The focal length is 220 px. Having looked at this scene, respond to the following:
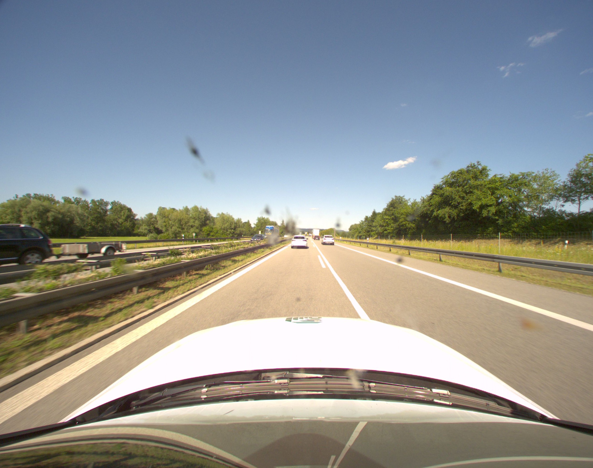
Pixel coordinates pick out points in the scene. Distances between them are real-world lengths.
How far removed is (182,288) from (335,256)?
36.7 ft

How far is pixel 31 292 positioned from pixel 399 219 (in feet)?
284

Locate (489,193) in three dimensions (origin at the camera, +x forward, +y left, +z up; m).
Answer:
(38.25, -32.58, 6.65)

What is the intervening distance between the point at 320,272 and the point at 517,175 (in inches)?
1763

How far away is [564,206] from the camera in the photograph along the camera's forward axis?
30487 millimetres

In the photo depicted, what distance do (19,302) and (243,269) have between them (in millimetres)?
6931

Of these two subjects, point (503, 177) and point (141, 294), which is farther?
point (503, 177)

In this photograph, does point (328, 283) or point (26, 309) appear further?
point (328, 283)

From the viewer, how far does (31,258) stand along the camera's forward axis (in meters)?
8.70

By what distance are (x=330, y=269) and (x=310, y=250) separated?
1175 cm

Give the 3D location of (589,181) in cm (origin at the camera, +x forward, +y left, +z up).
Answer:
(2758, -3593, 627)

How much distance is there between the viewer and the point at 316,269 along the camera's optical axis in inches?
371

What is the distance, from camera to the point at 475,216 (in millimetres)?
41954

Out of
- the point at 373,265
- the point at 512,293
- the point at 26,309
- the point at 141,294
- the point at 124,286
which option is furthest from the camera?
the point at 373,265

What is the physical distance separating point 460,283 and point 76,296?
907 centimetres

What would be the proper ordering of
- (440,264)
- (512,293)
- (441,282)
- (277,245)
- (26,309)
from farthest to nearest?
(277,245), (440,264), (441,282), (512,293), (26,309)

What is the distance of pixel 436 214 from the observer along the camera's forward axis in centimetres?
5062

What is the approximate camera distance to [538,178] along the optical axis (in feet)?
106

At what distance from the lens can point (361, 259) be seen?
43.1 feet

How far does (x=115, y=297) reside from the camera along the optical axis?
15.3 ft

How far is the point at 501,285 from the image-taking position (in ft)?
21.8

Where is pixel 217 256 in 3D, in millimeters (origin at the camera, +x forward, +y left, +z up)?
(8782, 3297, -914)
